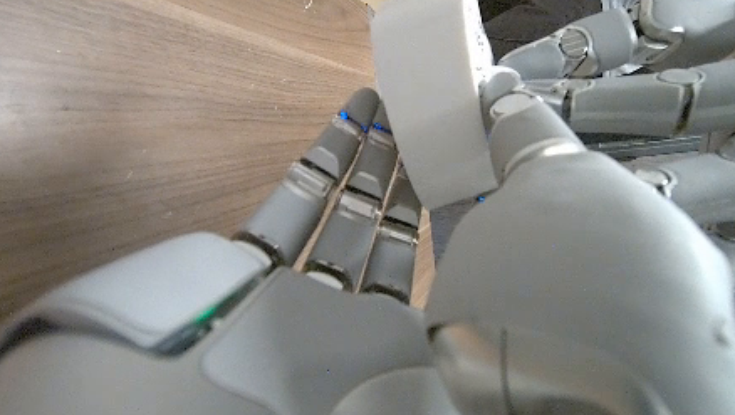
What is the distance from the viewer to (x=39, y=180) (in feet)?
0.75

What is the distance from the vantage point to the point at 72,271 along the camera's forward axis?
0.24 m

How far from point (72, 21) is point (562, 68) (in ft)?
0.92

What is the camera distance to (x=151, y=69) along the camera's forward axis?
291 mm

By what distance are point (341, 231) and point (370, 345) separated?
5.4 cm

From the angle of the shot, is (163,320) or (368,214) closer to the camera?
(163,320)

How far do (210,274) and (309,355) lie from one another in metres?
0.03

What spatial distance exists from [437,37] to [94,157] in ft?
0.76

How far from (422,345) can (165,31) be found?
0.32 m

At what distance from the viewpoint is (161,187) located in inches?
11.46

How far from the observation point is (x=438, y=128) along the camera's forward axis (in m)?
0.12

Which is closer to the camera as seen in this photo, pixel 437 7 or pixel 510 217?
pixel 510 217

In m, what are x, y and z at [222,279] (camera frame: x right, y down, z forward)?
(-0.027, 0.013, 0.077)

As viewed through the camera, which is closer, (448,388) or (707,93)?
(448,388)

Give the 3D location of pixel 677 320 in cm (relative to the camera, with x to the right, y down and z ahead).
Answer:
(4.2, 1.4, 4.5)

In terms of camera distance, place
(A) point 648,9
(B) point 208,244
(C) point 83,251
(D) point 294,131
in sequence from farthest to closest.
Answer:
(D) point 294,131 > (C) point 83,251 > (A) point 648,9 > (B) point 208,244

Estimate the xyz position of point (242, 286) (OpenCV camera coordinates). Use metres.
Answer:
(-0.024, 0.014, 0.078)

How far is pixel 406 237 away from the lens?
0.415ft

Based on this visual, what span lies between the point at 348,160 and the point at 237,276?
6.0 centimetres

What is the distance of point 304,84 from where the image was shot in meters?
0.46

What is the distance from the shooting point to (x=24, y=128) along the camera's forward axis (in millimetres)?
225

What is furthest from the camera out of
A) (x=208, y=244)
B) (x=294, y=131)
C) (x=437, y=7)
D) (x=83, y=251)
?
(x=294, y=131)

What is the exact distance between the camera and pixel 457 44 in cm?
11.3
